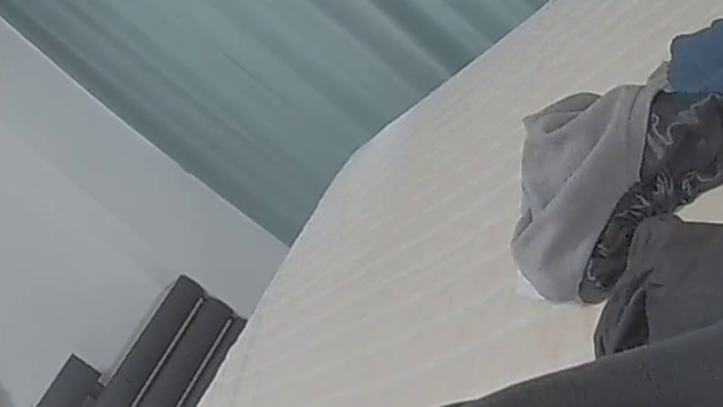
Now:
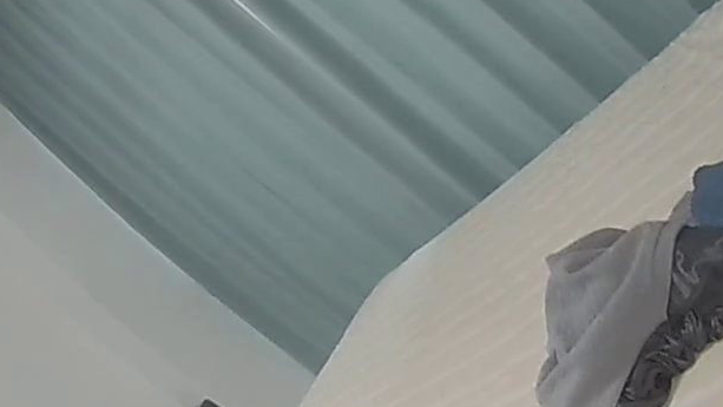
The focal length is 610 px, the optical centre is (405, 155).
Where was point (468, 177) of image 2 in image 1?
[443, 51]
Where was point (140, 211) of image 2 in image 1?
[112, 90]
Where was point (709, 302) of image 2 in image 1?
[682, 164]
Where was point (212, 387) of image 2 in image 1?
[188, 262]
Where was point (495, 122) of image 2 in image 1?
out of view
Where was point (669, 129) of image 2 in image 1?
[647, 4]
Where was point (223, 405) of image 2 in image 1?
[198, 280]
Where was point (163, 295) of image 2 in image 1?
[136, 173]
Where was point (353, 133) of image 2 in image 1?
[327, 6]
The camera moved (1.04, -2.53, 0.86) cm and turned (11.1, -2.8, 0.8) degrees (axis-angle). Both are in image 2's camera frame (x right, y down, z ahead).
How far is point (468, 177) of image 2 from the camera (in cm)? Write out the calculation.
Same point in image 1: (443, 51)
Lens distortion: small
Without the rotation = (443, 51) rotated by (-11.1, 2.8, -0.8) degrees = (472, 169)
Disparity in y = 169 - 177 = -8 px, too small to triangulate
Depth ≈ 211.0 cm
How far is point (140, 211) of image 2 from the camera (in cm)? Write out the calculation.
Same point in image 1: (112, 90)
Lens distortion: too large to triangulate
Depth ≈ 298.6 cm
